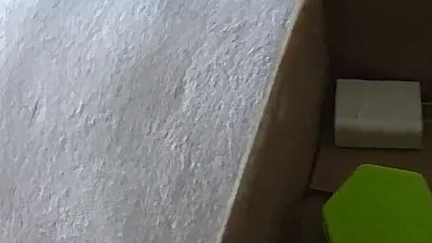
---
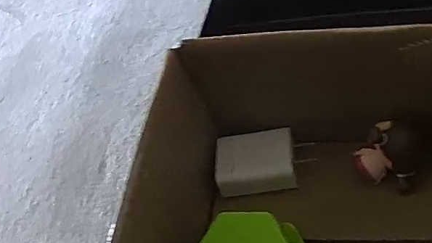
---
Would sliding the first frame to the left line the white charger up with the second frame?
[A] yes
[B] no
[A] yes
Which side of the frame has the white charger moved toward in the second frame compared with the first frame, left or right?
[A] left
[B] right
[A] left
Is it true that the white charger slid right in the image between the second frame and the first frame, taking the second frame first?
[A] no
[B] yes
[B] yes
